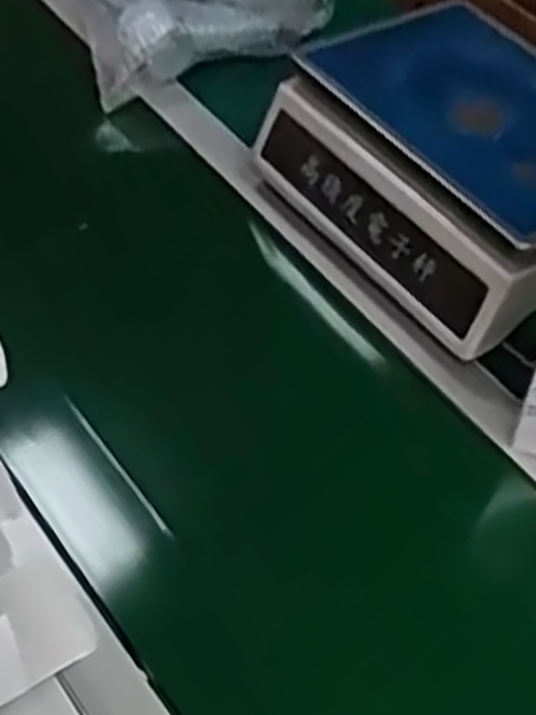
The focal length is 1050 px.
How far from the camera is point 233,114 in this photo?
1.143 meters

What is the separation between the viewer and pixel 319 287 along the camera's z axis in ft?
3.148

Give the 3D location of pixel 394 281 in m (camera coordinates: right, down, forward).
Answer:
(0.100, -0.059, 0.838)

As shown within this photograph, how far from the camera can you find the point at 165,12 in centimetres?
98.6

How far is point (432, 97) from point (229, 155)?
20.7 centimetres

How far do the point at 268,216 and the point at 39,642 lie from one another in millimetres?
495

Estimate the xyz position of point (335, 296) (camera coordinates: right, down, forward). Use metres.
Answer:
(0.061, -0.054, 0.954)

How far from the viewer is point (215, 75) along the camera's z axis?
1090 mm

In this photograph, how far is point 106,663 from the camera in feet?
2.031

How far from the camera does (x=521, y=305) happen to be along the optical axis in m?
0.760

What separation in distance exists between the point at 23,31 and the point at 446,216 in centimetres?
81.2

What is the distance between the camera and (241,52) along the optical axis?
3.535 ft

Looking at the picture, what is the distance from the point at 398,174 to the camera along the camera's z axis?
2.715 feet

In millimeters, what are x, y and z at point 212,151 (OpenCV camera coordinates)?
(-51, -187, 990)

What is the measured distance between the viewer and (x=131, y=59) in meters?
0.990
